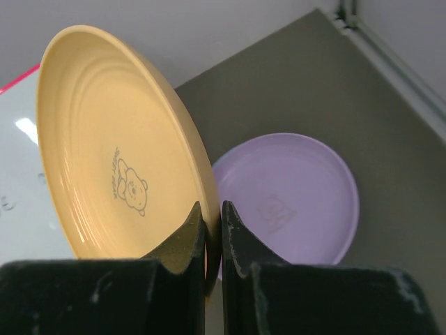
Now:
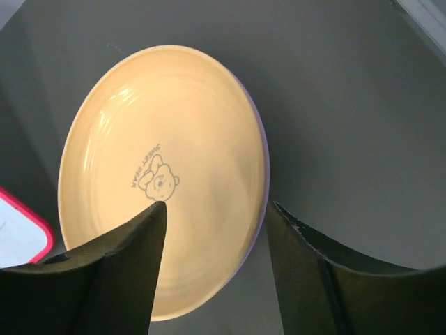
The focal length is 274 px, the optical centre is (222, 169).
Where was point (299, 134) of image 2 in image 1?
[366, 194]
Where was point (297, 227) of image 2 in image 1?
on the gripper
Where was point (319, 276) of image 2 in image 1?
on the gripper
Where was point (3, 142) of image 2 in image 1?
hidden
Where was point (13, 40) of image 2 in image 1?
hidden
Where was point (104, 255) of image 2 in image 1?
on the gripper
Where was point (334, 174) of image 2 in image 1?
[389, 222]
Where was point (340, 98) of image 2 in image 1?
[394, 177]
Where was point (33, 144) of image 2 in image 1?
hidden
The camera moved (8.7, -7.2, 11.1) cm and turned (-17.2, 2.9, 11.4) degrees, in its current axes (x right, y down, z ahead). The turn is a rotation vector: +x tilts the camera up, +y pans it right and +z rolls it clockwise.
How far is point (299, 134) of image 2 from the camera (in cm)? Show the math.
Match in image 1: (366, 194)
Lens distortion: small
Corrected for the turn = (366, 194) rotated by (17.2, -2.9, -11.4) degrees = (347, 84)
Parallax in y = 84 − 134 = -50 px
Pixels from centre = 84 − 169 = -85 px
Depth = (focal length × move down − pixels from centre × move ahead) ÷ parallax = (274 × (-7.2) − (-85) × 11.1) ÷ (-50) = (-1972.8 − (-943.5)) ÷ (-50) = -1029.3 ÷ (-50) = 20.6 cm
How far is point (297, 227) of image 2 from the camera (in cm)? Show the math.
Match in image 1: it moves with the camera, so can't triangulate
Estimated depth ≈ 10.4 cm
